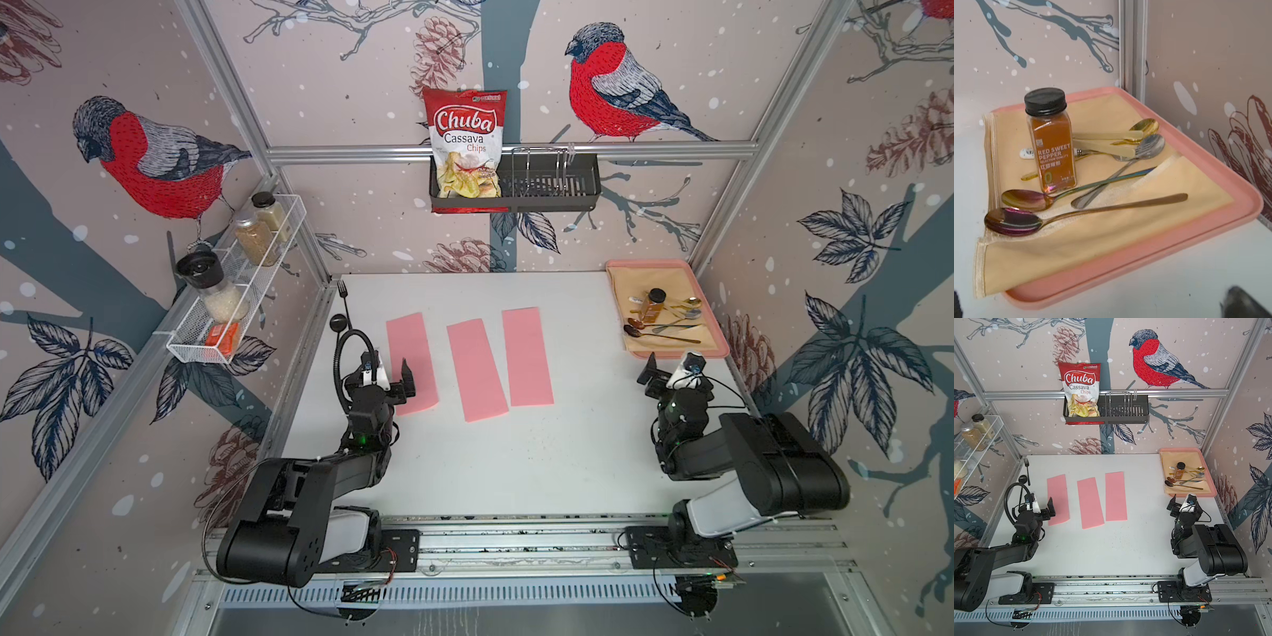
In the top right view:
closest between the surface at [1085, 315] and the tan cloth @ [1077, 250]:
surface at [1085, 315]
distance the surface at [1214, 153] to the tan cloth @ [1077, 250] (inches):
10
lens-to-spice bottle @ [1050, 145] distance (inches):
11
